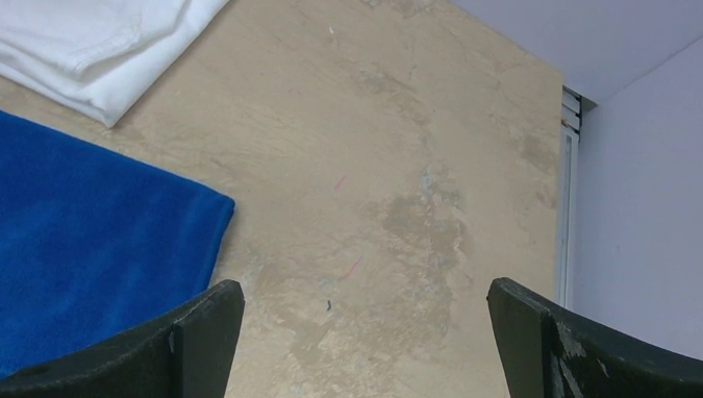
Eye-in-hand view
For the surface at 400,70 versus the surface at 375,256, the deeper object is the surface at 400,70.
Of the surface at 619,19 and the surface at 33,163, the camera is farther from the surface at 619,19.
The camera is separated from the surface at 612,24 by 503 mm.
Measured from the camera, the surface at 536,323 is 104 mm away.
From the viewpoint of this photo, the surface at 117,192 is 293 mm away.
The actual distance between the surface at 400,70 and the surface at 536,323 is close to 386 mm.
